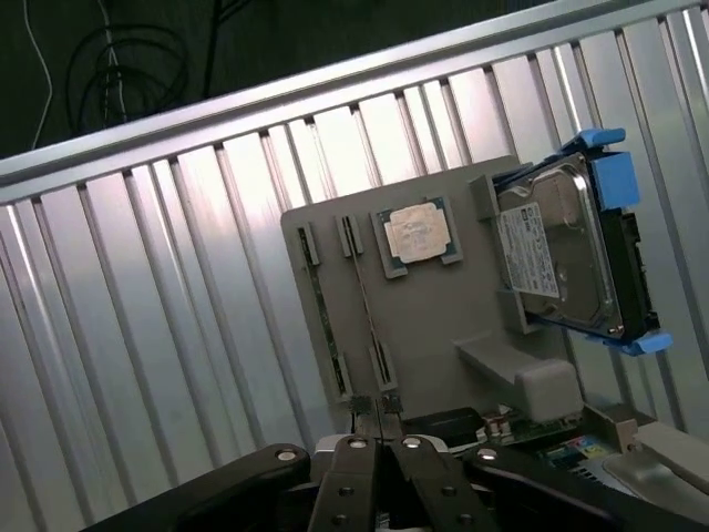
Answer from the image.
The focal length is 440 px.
Judge whether the surface at <125, 480> lies more than 200 millimetres away from the camera.
Answer: yep
What's the depth to the surface at <667, 28>, in mm?
Answer: 379
What is the Euclidean distance between the surface at <274, 166> and the surface at <325, 410>, in mm?
Answer: 212
Looking at this photo, what's the depth of the surface at <297, 198>, in mm?
Answer: 369
